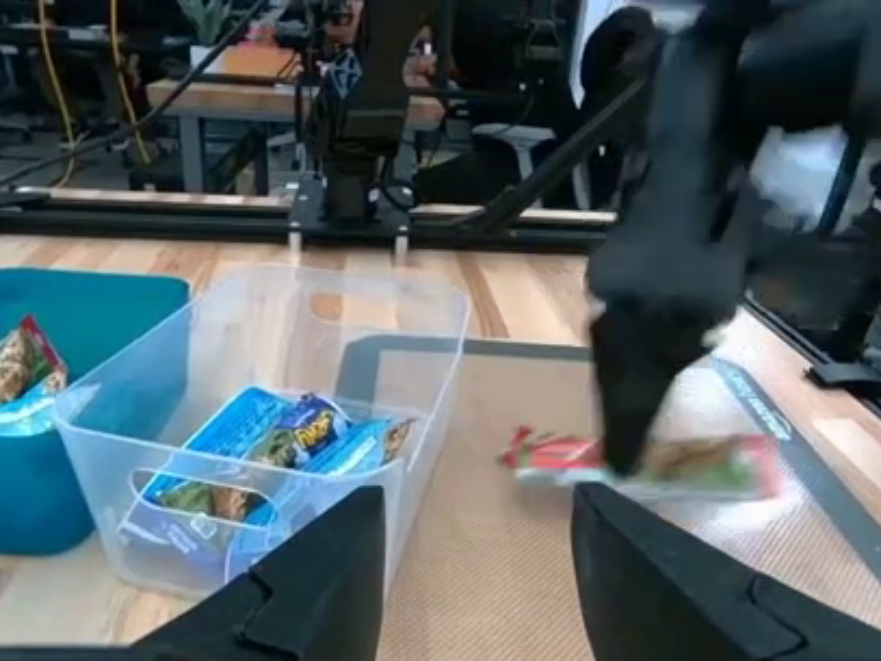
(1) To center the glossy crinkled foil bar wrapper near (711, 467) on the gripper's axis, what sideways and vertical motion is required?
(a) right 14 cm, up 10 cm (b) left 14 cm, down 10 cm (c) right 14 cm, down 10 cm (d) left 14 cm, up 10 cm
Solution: c
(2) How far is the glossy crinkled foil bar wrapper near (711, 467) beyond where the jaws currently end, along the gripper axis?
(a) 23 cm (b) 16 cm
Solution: a
